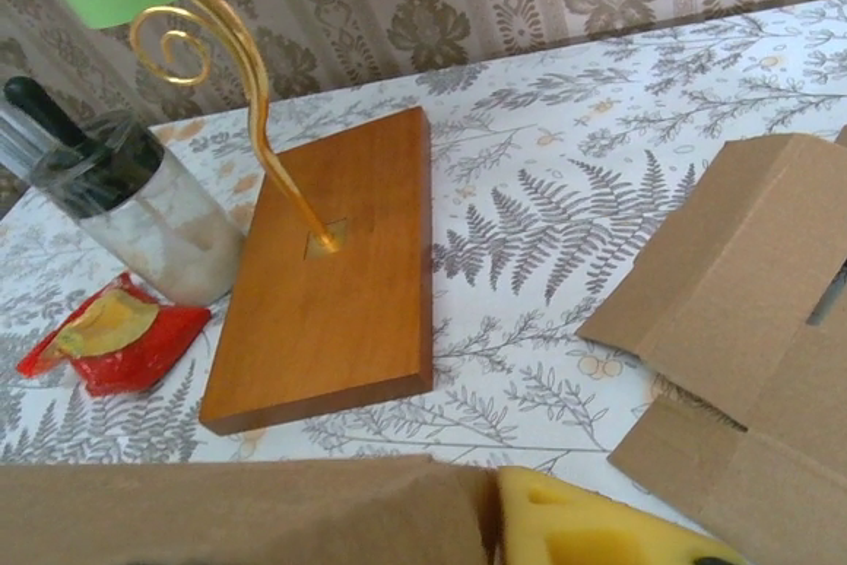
If the two vertical halves of the frame changed places, would the red packet at (121, 339) be found to the right of the centre line?
a) no b) yes
b
If I draw an arrow from the red packet at (121, 339) to the gripper, does it point left or right?
a) left b) right
b
